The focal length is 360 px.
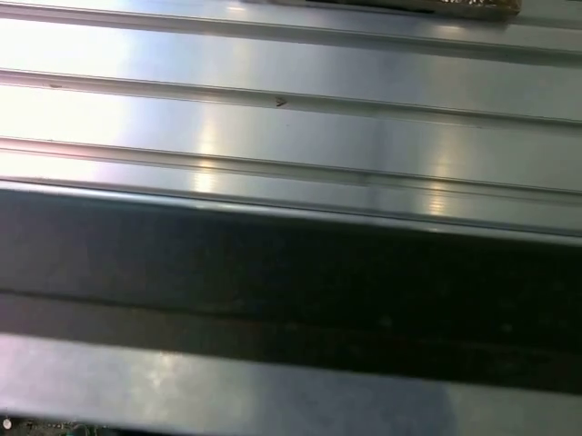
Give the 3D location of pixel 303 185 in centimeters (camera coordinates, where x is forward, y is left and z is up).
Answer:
(20.8, -0.8, 2.1)

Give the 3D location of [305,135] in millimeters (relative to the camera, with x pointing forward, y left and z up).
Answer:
(207, -9, 50)

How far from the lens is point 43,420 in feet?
0.581

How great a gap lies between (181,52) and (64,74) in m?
0.070

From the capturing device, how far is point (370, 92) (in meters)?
0.206

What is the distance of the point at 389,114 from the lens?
8.11 inches

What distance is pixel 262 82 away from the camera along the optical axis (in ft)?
0.678

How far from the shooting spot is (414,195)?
8.11 inches

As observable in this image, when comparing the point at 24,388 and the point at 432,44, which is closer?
the point at 24,388

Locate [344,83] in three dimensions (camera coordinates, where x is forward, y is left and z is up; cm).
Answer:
(20.6, -3.2, 8.0)

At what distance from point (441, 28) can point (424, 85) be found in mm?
35

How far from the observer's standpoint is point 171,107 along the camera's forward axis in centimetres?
20.8

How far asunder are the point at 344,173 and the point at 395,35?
8.5 centimetres

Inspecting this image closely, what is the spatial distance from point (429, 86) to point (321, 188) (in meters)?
0.085

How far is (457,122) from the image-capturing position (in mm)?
205

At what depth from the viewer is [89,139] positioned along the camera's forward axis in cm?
20.8

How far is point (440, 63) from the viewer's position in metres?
0.206

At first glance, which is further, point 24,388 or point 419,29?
point 419,29

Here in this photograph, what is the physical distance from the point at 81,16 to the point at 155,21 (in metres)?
0.043

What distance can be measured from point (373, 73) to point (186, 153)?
0.382 ft
